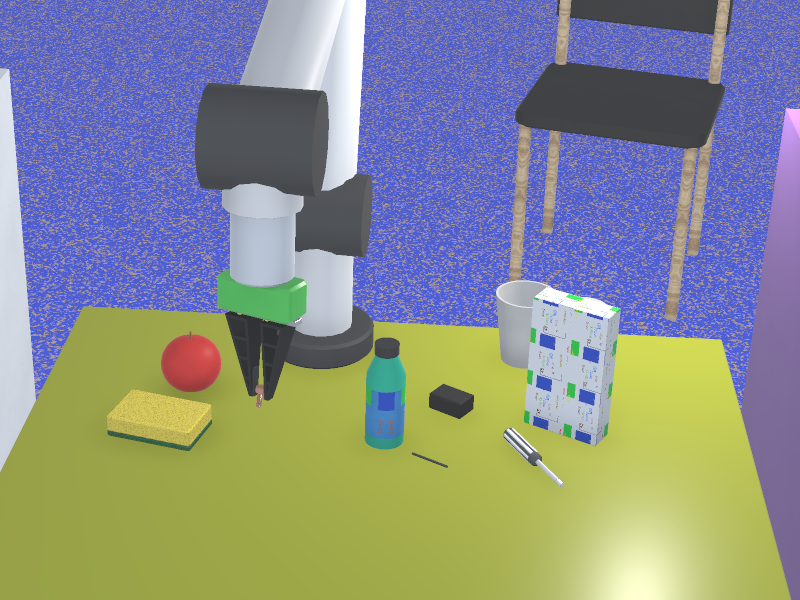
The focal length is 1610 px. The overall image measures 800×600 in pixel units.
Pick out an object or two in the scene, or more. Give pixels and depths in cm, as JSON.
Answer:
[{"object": "box", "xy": [571, 365], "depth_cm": 195.1}, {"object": "screwdriver", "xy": [528, 452], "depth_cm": 193.3}]

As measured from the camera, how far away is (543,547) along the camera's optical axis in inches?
70.28

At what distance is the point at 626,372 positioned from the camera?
2147 millimetres

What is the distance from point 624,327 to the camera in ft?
12.294

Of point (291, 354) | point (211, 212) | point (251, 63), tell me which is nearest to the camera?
point (251, 63)

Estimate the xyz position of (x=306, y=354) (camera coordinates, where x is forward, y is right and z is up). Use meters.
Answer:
(2.116, -0.123, -0.072)

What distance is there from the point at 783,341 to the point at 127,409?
82.4 centimetres

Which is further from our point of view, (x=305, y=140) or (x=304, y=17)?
(x=304, y=17)

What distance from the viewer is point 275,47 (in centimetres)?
169.6

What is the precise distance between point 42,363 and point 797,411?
6.609ft

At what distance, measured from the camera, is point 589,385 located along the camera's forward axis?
1.947 m

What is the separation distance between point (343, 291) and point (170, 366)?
0.252 metres

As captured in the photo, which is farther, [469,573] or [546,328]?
[546,328]

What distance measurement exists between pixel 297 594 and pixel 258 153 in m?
0.468

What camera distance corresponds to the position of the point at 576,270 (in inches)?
158.00

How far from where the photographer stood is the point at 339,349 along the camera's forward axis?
6.944 feet

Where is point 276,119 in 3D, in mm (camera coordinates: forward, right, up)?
(1589, -122, 178)

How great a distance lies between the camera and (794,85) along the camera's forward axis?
5.334 m
